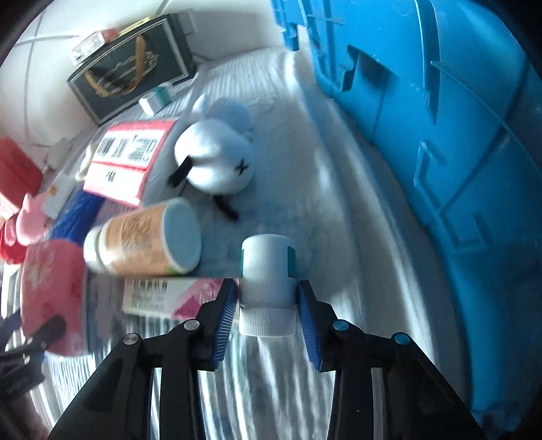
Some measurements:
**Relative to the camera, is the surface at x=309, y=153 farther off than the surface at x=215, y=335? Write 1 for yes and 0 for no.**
1

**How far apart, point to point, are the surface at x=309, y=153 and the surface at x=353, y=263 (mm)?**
about 108 millimetres

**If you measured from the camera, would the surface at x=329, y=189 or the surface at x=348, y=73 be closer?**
the surface at x=348, y=73

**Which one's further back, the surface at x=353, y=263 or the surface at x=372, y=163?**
the surface at x=372, y=163

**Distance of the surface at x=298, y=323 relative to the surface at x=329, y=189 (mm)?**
about 101 millimetres

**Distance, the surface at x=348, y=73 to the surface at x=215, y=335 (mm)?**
about 155 millimetres

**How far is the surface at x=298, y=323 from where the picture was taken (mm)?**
about 123 millimetres

